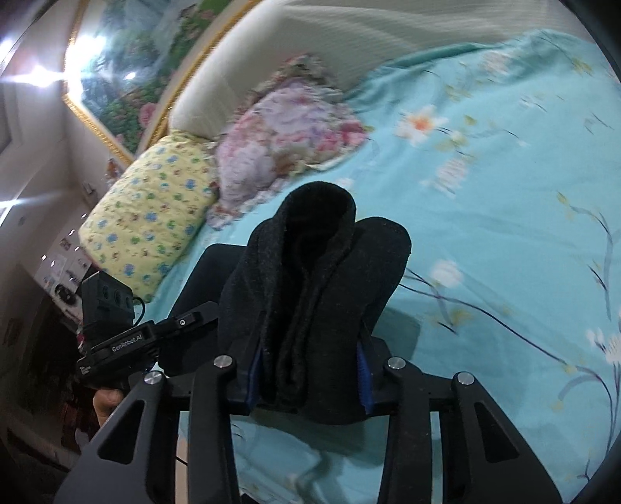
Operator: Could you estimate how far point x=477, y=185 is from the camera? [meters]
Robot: Roughly 0.203 meters.
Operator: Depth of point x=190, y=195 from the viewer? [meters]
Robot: Roughly 0.613 meters.
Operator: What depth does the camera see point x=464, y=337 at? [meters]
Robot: Roughly 0.142 meters.
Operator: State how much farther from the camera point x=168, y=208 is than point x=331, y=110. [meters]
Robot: Roughly 0.145 meters.
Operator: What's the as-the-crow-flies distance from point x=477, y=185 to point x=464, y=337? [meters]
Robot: Roughly 0.164 meters.
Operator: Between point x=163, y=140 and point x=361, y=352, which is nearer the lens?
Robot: Point x=361, y=352.
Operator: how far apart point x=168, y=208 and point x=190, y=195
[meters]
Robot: Roughly 0.076 meters.
